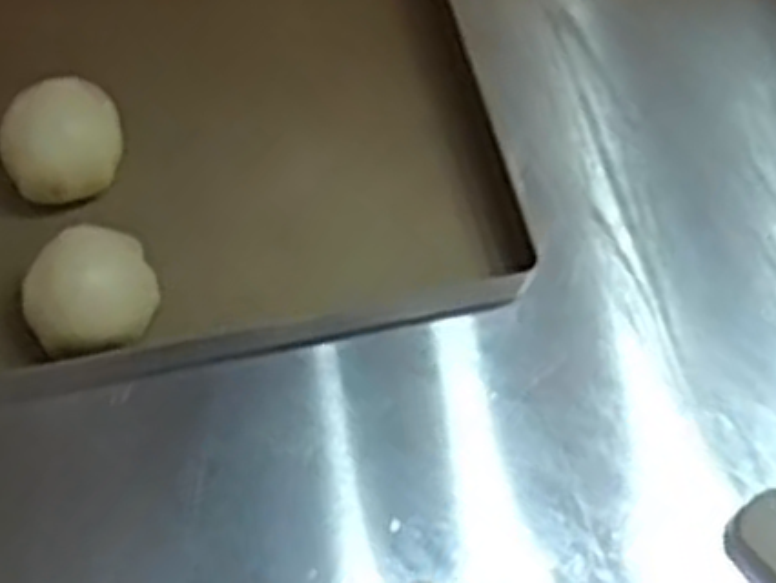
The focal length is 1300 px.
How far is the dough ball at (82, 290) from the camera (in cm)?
49.7
